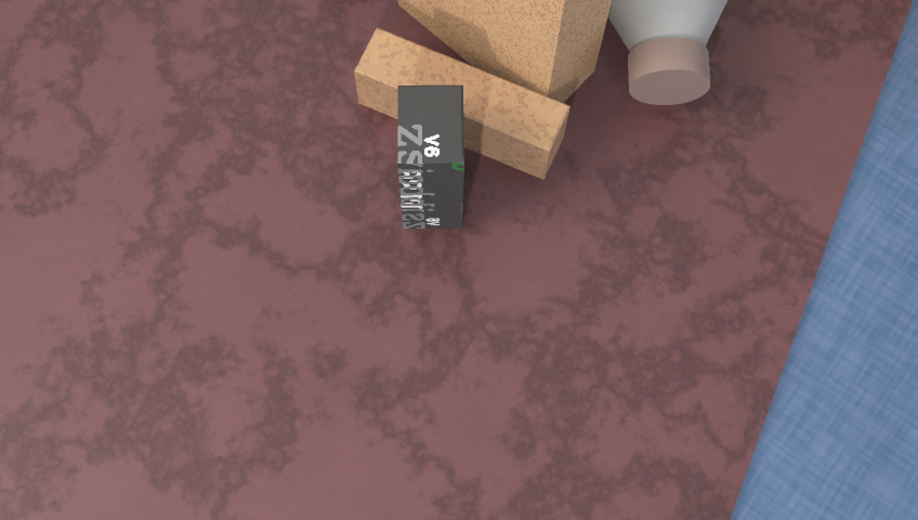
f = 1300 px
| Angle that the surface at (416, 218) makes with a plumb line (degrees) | 0 |
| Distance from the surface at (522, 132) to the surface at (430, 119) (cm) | 5.1 |
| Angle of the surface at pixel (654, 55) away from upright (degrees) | 60 |
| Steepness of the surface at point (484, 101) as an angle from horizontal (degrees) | 0 |
